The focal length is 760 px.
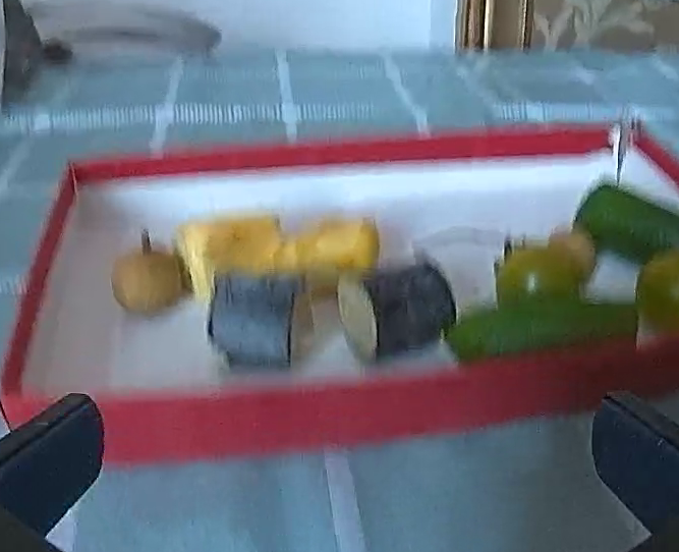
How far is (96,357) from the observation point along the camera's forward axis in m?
0.290

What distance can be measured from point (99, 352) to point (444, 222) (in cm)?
18.6

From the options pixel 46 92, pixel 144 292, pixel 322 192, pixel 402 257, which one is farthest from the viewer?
pixel 46 92

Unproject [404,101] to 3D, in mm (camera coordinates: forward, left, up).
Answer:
(567, -49, 132)

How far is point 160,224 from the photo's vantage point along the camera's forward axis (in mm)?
380

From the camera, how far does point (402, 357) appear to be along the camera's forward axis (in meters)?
0.293

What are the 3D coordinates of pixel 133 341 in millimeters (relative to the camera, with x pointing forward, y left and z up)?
(301, 83, -27)

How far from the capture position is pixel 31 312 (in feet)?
0.898

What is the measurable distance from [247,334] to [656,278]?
6.63 inches

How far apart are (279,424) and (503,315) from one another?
0.092m

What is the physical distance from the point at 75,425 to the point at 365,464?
0.146 metres

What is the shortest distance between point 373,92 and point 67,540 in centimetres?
44.0

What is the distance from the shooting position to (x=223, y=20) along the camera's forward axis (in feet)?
2.664

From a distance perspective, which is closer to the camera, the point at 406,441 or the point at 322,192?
the point at 406,441

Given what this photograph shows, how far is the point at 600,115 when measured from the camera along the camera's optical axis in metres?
0.554

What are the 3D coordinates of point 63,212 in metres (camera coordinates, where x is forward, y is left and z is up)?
(0.347, 0.132, 0.029)

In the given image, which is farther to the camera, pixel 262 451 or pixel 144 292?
pixel 144 292

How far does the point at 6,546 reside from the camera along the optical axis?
0.073m

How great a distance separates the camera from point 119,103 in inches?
21.66

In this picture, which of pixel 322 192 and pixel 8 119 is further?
pixel 8 119

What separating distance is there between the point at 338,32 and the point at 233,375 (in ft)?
2.090

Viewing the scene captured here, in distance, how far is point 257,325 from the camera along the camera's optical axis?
0.267 m

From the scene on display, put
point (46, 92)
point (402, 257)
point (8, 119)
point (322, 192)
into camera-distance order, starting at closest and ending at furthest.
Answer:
point (402, 257) < point (322, 192) < point (8, 119) < point (46, 92)
